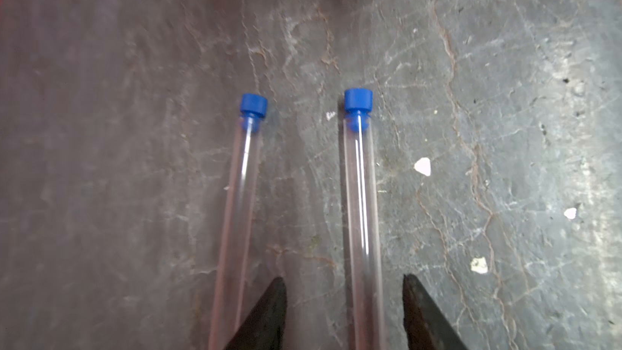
Question: How far to the left or right of where the gripper is pointing is the tube @ (x=368, y=312) (inches)?
Answer: 0.4 inches right

Question: Before approaching the bright blue stopper cap @ (x=358, y=96), how far must I move horizontally and vertically to be lined up (inches)?
Answer: 0.3 inches right / 1.9 inches up

Question: To center the gripper's aim on the tube @ (x=368, y=312), which vertical direction in the camera picture?
Answer: down

